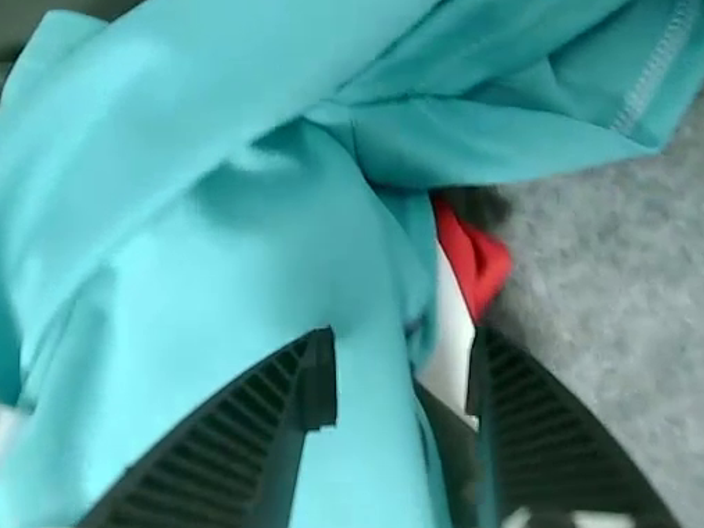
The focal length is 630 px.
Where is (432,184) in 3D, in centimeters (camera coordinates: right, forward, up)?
(2.4, 18.7, 2.4)

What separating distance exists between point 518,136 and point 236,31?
82mm

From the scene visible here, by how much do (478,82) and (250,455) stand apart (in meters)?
0.128

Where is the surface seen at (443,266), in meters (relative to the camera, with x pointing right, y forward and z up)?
(0.027, 0.187, -0.001)

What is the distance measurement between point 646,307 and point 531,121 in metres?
0.074

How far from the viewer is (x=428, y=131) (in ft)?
0.592

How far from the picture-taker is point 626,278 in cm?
19.9

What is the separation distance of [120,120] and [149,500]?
3.87 inches

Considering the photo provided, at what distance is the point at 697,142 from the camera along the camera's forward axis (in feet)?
0.602

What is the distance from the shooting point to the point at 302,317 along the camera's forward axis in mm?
157

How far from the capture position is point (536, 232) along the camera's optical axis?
19.8 centimetres

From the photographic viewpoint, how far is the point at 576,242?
19.8cm

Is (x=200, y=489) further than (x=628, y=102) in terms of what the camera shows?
No

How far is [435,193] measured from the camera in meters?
0.197

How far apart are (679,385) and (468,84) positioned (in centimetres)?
12.1

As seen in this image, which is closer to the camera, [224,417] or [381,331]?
[224,417]

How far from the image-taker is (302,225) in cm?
16.7

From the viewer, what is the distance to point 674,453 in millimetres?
218

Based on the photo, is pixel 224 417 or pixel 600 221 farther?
pixel 600 221

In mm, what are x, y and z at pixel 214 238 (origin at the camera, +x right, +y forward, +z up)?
(-34, 159, 6)

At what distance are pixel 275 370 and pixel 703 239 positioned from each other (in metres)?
0.145
